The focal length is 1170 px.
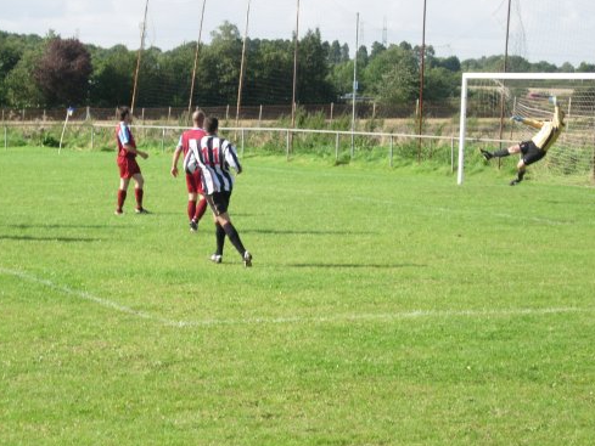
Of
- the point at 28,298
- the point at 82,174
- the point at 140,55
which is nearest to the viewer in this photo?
the point at 28,298

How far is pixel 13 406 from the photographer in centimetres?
763

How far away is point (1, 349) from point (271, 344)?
2189mm

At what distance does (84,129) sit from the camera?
5477 centimetres

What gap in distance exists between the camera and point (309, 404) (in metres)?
7.84

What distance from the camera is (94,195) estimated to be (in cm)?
2502

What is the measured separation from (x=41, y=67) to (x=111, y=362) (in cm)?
7093

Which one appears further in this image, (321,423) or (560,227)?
(560,227)

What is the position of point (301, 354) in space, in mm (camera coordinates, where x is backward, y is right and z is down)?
(-9344, 29, 1047)

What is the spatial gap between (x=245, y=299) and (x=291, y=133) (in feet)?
106

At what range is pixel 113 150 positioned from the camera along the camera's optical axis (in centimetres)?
5031

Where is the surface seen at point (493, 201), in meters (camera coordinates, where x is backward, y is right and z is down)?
(-25.04, 4.16, -0.47)

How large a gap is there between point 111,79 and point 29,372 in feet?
227

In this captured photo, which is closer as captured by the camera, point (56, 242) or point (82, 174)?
point (56, 242)

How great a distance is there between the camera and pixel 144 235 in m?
17.7

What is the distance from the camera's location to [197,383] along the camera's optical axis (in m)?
8.35

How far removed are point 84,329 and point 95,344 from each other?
62 cm

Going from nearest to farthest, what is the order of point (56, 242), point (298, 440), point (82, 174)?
point (298, 440), point (56, 242), point (82, 174)

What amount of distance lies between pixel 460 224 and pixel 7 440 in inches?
551

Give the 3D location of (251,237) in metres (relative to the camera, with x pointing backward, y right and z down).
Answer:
(-17.49, -0.69, 0.22)

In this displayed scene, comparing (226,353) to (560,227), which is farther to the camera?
(560,227)

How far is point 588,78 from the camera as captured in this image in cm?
2573

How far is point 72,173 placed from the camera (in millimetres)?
33026
